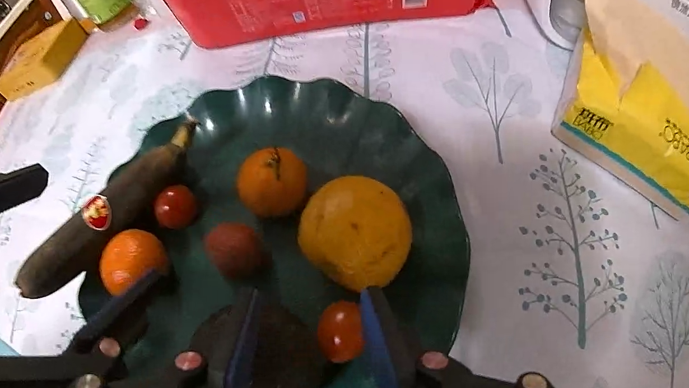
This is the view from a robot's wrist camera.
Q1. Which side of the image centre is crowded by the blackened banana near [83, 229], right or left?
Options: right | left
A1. left

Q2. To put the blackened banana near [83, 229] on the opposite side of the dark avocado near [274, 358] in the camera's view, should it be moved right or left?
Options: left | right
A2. right

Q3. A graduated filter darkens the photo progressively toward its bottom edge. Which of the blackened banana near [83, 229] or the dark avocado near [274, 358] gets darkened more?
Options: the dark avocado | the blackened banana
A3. the dark avocado

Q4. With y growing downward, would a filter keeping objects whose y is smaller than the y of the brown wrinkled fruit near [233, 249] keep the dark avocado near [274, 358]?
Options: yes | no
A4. no

